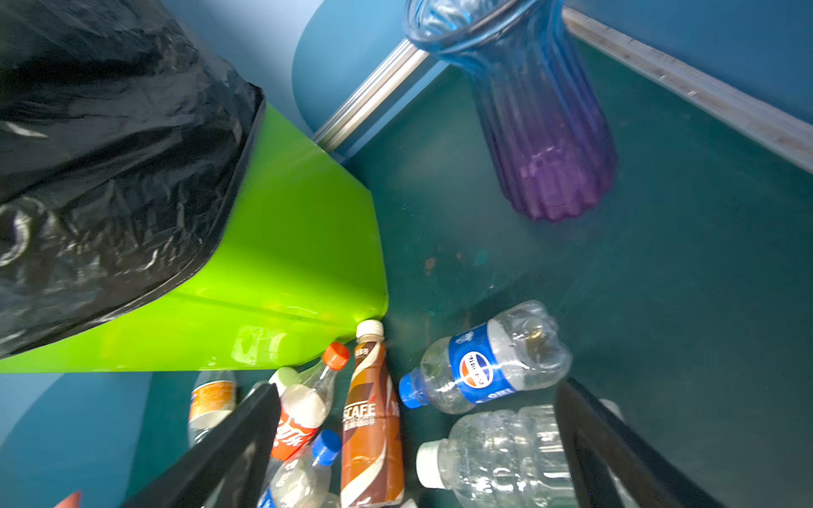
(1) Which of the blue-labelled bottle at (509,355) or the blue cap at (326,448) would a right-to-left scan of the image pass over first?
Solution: The blue-labelled bottle
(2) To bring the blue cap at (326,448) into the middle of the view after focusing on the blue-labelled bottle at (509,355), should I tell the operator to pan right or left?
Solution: Left
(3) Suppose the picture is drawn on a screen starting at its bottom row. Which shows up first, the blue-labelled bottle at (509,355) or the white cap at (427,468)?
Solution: The white cap
